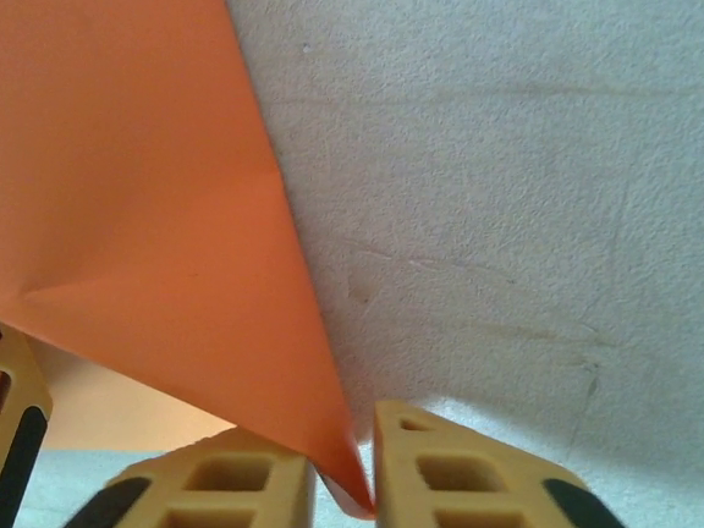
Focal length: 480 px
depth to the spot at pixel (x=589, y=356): 89 mm.
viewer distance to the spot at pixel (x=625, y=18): 73 mm.
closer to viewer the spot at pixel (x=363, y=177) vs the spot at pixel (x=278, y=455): The spot at pixel (x=278, y=455).
